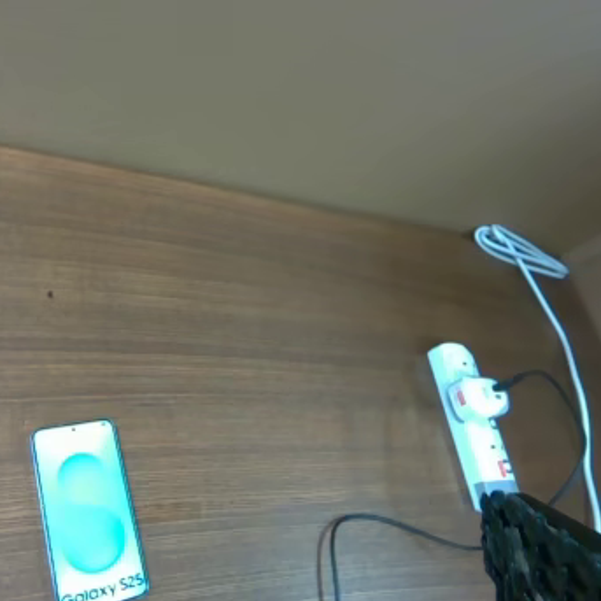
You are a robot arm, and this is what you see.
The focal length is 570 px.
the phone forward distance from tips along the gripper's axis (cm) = 24
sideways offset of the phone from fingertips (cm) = left by 11
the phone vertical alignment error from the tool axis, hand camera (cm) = down by 28
